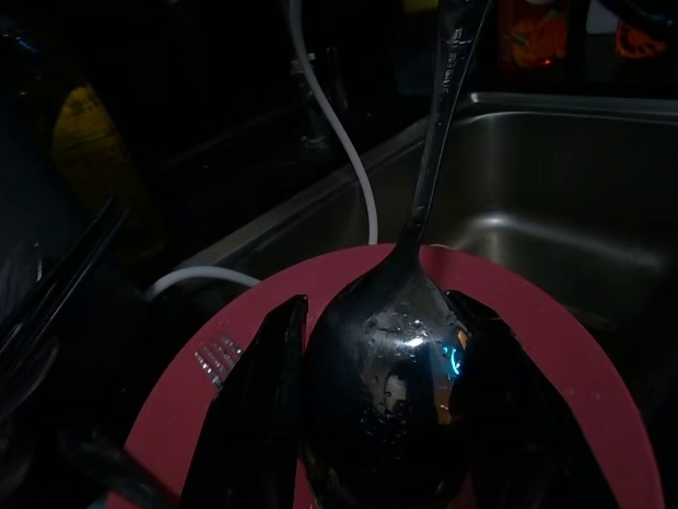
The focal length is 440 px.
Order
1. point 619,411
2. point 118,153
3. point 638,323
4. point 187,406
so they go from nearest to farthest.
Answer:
point 619,411
point 187,406
point 118,153
point 638,323

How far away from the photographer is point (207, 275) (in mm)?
400

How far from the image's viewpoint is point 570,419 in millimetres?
69

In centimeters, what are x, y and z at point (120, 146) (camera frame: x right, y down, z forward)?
(-20.0, -9.9, 40.4)

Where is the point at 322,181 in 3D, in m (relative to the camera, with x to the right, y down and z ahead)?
(-0.019, -0.086, 0.522)

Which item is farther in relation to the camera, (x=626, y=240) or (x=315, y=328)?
(x=626, y=240)

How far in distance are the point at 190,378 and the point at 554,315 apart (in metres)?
0.178

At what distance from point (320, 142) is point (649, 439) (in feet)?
1.579

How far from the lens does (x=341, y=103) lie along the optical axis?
1.664 ft

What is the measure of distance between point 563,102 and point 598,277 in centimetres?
23.8

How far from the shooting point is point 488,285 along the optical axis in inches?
8.32

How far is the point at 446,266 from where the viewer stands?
0.229 metres

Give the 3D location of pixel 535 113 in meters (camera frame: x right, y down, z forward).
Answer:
(0.267, -0.191, 0.589)

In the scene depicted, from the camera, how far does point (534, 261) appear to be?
2.095 ft

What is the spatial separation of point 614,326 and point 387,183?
32.9 cm

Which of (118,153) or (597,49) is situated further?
(597,49)

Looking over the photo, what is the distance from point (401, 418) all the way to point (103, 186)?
409 millimetres

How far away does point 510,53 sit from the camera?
63.8cm

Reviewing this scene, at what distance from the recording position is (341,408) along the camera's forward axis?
0.087 meters

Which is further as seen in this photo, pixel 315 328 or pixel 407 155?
pixel 407 155

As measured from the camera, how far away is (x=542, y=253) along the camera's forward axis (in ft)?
2.095

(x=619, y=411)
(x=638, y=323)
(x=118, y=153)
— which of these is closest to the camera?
(x=619, y=411)

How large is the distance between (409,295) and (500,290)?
0.131m
